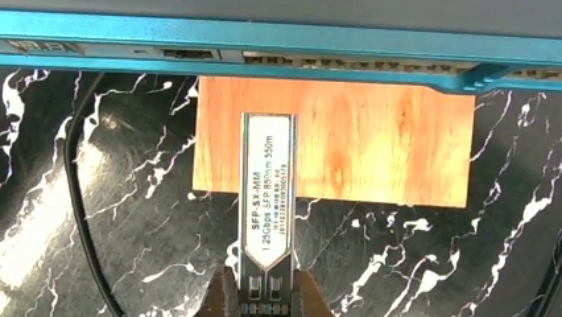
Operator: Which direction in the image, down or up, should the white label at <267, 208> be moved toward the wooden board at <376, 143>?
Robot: Up
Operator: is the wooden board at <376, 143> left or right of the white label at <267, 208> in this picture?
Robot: Right
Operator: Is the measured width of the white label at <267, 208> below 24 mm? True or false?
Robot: True
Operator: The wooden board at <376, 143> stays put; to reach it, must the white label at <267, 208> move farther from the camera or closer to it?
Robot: Farther
